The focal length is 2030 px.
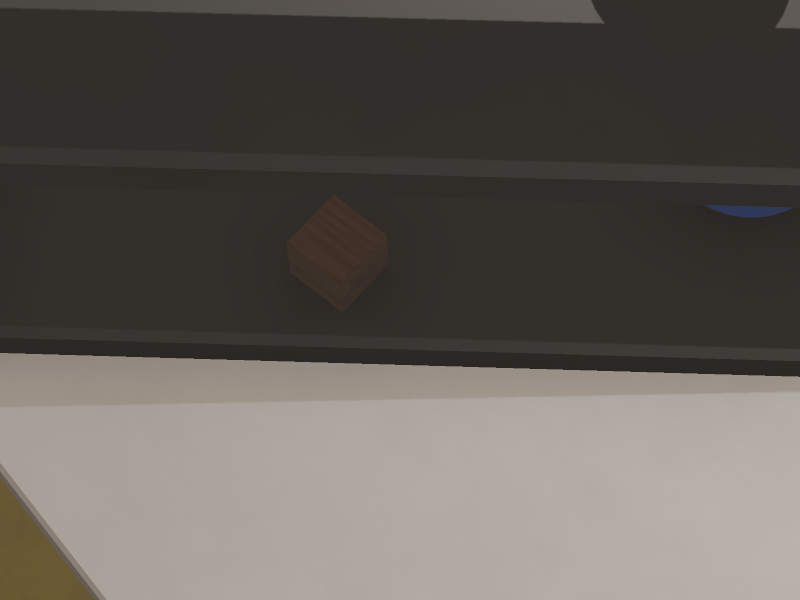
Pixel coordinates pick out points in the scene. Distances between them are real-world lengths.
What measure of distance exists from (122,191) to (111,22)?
0.149 m

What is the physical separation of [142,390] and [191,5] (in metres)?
0.185

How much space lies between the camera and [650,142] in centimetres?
69.7

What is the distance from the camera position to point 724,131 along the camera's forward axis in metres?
0.698

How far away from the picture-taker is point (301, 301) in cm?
83.6

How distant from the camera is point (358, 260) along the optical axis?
31.94 inches

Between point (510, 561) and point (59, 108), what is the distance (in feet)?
0.837

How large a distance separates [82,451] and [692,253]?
264 millimetres

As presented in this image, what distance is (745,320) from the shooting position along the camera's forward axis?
83.0 centimetres

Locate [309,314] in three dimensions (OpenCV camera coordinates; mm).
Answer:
(-37, 6, 833)

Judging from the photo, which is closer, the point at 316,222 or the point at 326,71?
the point at 326,71

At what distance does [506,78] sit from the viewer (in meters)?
0.708

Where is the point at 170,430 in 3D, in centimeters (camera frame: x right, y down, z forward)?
(-9.4, 5.3, 82.9)

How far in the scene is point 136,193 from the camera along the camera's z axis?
85.8cm

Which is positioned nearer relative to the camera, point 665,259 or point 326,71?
point 326,71

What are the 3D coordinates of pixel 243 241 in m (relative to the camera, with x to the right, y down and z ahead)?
(-0.065, -0.024, 0.848)

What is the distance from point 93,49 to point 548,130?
162 millimetres

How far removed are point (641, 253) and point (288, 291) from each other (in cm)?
14.7

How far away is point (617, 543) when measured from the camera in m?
0.807

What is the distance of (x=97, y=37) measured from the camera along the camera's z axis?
71.6cm
